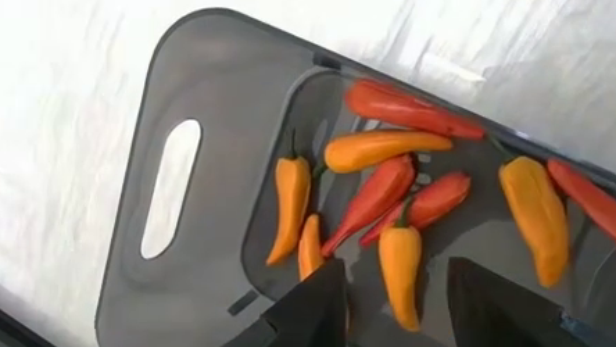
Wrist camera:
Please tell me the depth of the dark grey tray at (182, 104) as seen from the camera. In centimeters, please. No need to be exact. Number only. 23
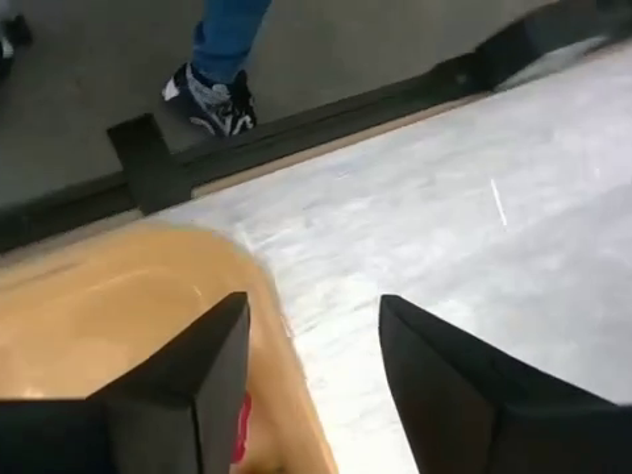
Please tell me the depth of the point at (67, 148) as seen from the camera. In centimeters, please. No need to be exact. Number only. 72
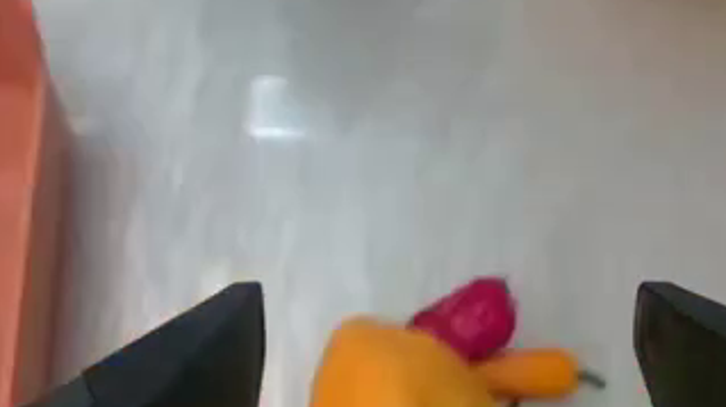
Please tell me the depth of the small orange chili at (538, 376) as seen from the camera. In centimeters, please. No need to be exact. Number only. 24
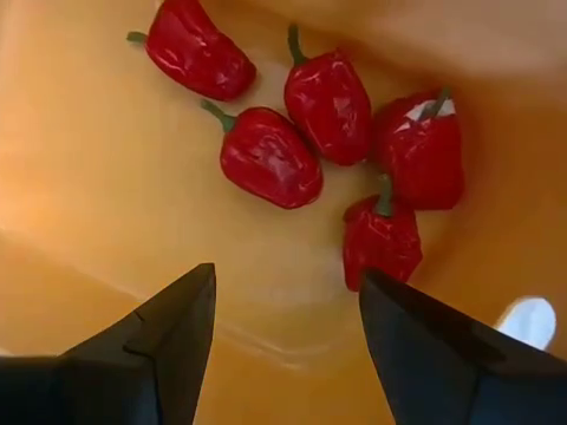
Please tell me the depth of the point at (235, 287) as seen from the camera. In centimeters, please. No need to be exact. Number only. 16
